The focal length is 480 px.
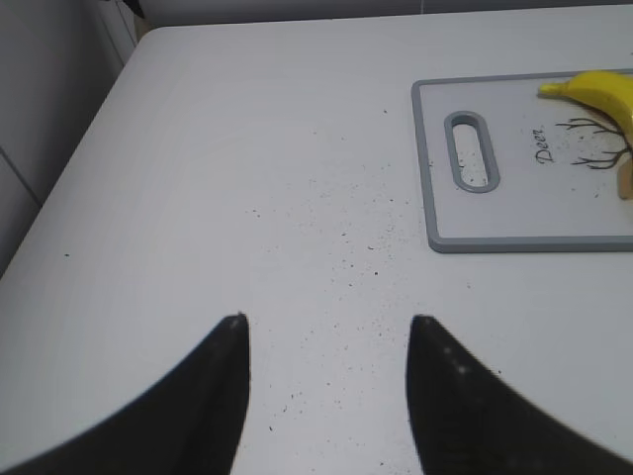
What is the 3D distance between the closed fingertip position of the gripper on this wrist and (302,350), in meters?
0.242

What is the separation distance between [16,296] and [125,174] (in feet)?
0.489

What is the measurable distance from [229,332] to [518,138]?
16.77 inches

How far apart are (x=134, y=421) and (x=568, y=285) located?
36.5 centimetres

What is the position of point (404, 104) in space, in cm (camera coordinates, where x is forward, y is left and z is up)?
(52.0, -9.0, 12.7)

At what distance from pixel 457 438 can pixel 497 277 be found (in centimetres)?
31.5

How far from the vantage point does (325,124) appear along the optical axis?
0.513 m

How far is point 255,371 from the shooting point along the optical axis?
13.67 inches

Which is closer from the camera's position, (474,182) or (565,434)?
(565,434)

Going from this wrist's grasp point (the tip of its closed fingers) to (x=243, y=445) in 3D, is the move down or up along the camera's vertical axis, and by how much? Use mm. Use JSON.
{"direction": "down", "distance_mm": 112}

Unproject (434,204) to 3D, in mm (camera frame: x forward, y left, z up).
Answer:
(423, -100, 16)

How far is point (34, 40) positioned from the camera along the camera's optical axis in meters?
0.533

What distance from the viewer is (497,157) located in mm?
451

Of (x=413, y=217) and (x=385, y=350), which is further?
(x=413, y=217)

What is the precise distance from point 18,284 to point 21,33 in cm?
27.3

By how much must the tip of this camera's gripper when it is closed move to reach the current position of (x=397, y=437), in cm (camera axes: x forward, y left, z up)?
(19.1, -4.7, -10.4)

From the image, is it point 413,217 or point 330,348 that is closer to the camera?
point 330,348

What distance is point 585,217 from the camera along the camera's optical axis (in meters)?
0.398

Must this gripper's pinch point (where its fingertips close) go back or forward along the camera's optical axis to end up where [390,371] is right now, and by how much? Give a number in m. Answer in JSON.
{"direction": "forward", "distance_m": 0.218}

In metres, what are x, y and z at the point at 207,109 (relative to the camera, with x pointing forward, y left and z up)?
(0.549, 0.127, 0.128)

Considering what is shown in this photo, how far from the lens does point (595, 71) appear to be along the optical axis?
46.9 cm

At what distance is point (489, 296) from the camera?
368 millimetres

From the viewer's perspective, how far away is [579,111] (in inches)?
18.75

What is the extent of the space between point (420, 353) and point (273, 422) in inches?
9.76

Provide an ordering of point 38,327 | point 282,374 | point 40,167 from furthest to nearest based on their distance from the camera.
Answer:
point 40,167, point 38,327, point 282,374

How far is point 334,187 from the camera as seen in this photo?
17.87 inches

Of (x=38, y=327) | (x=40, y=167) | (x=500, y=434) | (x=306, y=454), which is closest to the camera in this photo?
(x=500, y=434)
